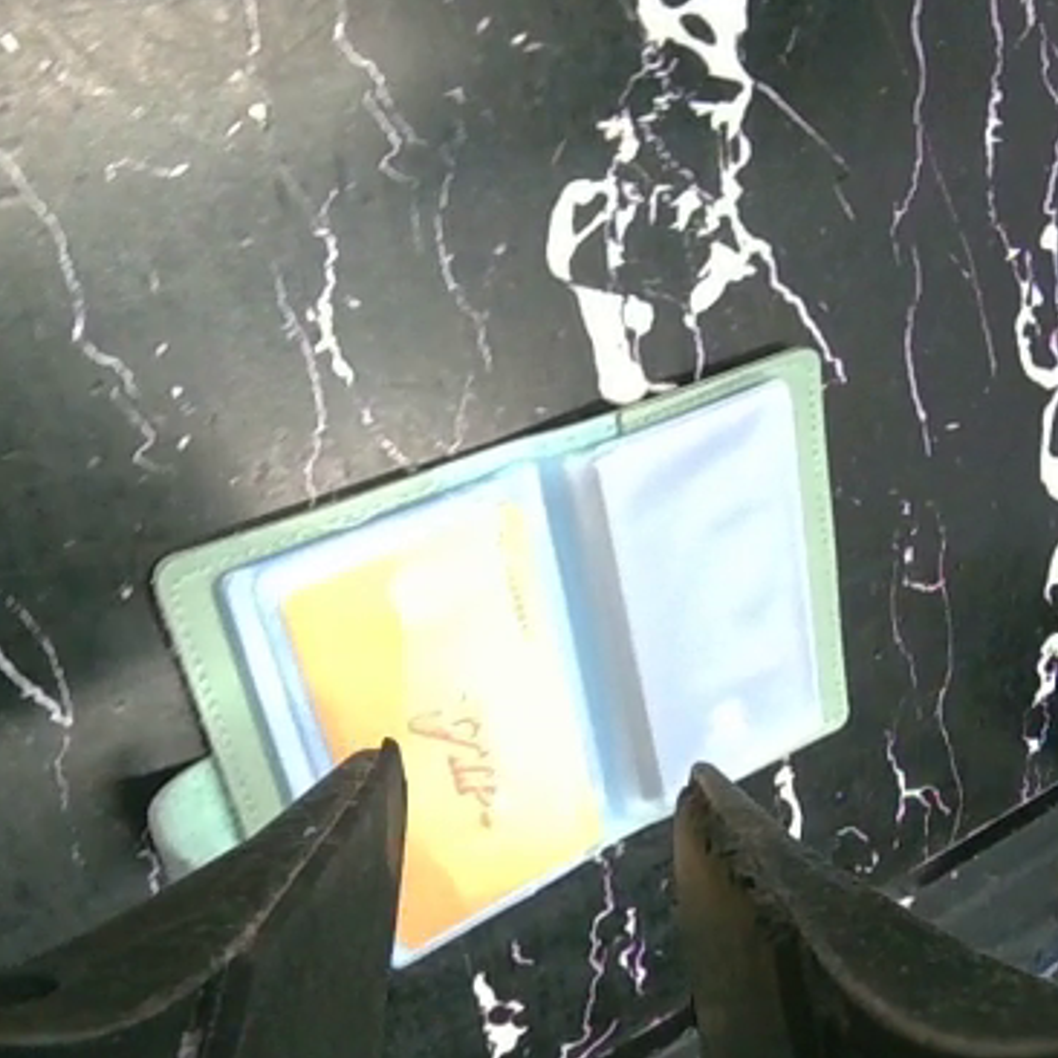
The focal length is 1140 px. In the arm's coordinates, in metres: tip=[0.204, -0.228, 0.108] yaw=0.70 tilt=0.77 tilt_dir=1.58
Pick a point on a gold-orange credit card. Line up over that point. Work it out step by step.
Gold-orange credit card: pixel (426, 646)
Where the gripper would land: (316, 629)
Offset right in the picture: about 0.023 m
Offset up in the picture: about -0.007 m
Picture right, in the arm's axes = (cos(yaw), sin(yaw)) = (cos(0.70), sin(0.70)) = (0.765, 0.644)
Picture up, in the arm's axes = (-sin(yaw), cos(yaw)) = (-0.644, 0.765)
Move = offset right * picture right + offset up * picture up = 0.023 * (0.765, 0.644) + (-0.007) * (-0.644, 0.765) = (0.022, 0.009) m
Target = tip + move = (0.204, -0.228) + (0.022, 0.009) = (0.226, -0.219) m
Length of the move = sqrt(0.022^2 + 0.009^2) = 0.024 m
Lined up to begin with (within 0.02 m)? 0.024 >= 0.02, so no
